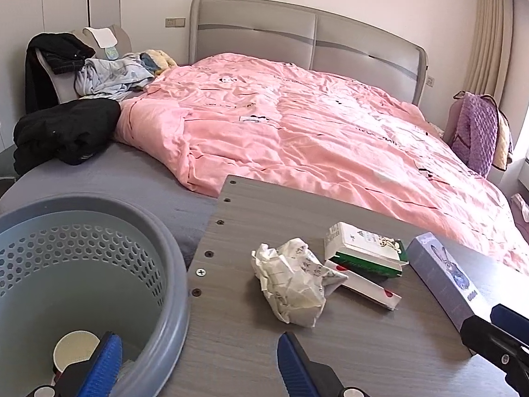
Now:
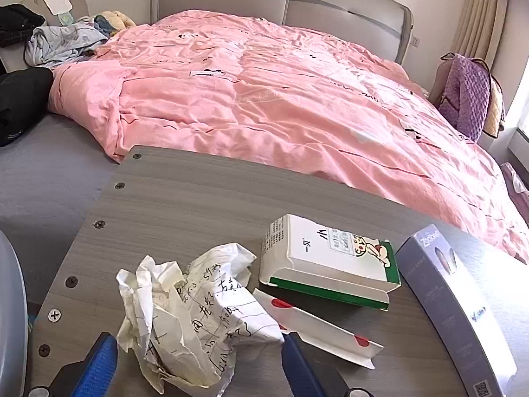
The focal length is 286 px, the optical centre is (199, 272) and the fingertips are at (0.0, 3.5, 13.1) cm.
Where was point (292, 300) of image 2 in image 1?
[347, 267]
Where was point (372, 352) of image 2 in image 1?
[394, 302]
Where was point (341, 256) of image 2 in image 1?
[372, 245]
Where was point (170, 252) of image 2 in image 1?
[268, 241]
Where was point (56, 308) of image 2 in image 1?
[201, 268]
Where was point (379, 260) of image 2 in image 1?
[394, 249]
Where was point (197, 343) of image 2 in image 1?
[311, 283]
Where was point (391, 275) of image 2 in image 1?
[402, 258]
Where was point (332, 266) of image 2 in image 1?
[368, 250]
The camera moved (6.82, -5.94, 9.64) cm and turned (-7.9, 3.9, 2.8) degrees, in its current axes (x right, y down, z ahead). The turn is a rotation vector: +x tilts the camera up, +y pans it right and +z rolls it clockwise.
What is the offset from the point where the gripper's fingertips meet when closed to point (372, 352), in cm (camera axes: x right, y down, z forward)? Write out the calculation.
Match in image 1: (394, 302)
Lens distortion: too large to triangulate
Depth ≈ 13.9 cm
Right of the camera ≈ 10.0 cm
Down from the camera ≈ 4.7 cm
Offset = (right, down, depth) − fingertips = (10.0, 4.7, 13.9) − (0.0, 3.5, 13.1) = (10.0, 1.2, 0.8) cm
Between the fingers? no
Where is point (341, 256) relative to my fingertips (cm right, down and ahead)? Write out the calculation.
Match in image 1: (372, 245)
Lens distortion: too large to triangulate
Depth ≈ 15.4 cm
Right of the camera ≈ 8.4 cm
Down from the camera ≈ -0.9 cm
Offset = (right, down, depth) − fingertips = (8.4, -0.9, 15.4) − (0.0, 3.5, 13.1) = (8.4, -4.4, 2.3) cm
Between the fingers? no
